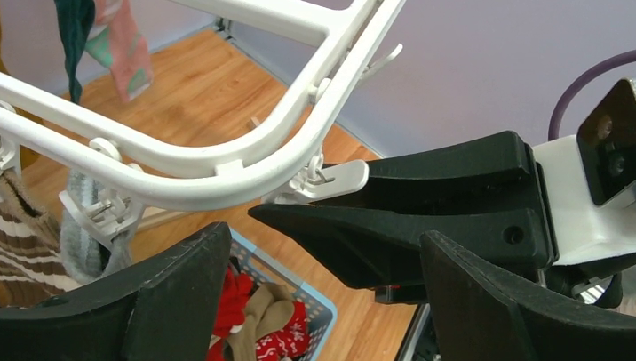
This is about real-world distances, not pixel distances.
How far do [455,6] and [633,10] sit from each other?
0.254m

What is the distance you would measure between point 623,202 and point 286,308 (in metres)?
0.428

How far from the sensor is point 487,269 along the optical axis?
0.319ft

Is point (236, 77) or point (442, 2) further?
point (236, 77)

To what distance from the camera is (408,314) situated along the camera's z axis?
65.1 cm

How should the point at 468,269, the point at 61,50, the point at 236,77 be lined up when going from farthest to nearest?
the point at 236,77, the point at 61,50, the point at 468,269

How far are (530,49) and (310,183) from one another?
0.625 meters

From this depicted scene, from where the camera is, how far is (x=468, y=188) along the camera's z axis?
0.173 m

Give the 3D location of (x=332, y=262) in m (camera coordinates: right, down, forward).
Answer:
(0.008, 0.042, 0.194)

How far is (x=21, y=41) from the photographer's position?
558mm

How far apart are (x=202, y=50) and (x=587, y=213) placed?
833 millimetres

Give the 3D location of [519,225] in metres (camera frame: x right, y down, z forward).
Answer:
(0.080, 0.018, 0.149)

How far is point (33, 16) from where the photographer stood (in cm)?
54.8

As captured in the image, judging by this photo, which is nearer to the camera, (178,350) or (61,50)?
(178,350)

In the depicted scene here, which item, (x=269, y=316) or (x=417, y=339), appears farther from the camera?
(x=417, y=339)

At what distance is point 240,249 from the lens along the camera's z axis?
0.528 meters

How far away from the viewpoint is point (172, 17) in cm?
78.9

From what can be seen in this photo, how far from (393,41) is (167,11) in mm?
454

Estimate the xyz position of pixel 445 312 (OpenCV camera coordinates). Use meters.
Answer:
(0.039, 0.040, 0.114)

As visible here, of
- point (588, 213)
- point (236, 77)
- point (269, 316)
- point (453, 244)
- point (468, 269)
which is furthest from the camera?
point (236, 77)

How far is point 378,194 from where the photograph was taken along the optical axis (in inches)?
7.23

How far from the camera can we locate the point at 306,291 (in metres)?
0.521

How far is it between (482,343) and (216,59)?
0.853 meters
